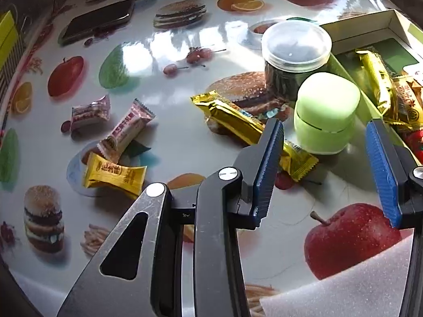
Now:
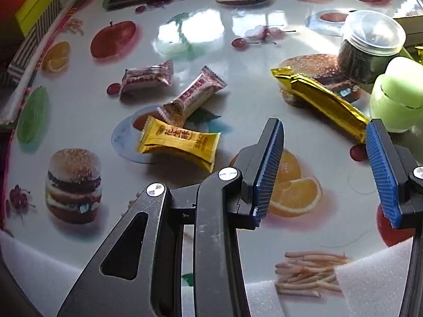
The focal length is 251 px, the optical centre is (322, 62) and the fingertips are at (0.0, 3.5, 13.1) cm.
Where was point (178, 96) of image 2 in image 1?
[112, 132]
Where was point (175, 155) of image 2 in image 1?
[113, 189]
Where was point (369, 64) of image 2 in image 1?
[294, 81]
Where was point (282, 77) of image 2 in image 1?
[201, 104]
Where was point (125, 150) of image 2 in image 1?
[77, 185]
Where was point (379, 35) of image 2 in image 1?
[299, 49]
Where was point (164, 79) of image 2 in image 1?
[103, 114]
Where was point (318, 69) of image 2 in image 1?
[245, 90]
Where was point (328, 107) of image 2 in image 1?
[247, 133]
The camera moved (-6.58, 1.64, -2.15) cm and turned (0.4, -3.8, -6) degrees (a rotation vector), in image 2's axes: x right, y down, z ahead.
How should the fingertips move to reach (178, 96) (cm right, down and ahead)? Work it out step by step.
Match in image 1: (112, 132)
Lens distortion: too large to triangulate
Estimated depth ≈ 21.1 cm
Right of the camera ≈ -13.8 cm
Down from the camera ≈ 3.3 cm
Offset = (right, down, depth) − fingertips = (-13.8, 3.3, 21.1) − (0.0, 3.5, 13.1) = (-13.8, -0.2, 8.0) cm
Between the fingers? no
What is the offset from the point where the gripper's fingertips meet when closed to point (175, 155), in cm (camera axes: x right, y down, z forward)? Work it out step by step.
Match in image 1: (113, 189)
Lens distortion: too large to triangulate
Estimated depth ≈ 18.2 cm
Right of the camera ≈ -12.8 cm
Down from the camera ≈ 8.2 cm
Offset = (right, down, depth) − fingertips = (-12.8, 8.2, 18.2) − (0.0, 3.5, 13.1) = (-12.8, 4.7, 5.1) cm
Between the fingers? no
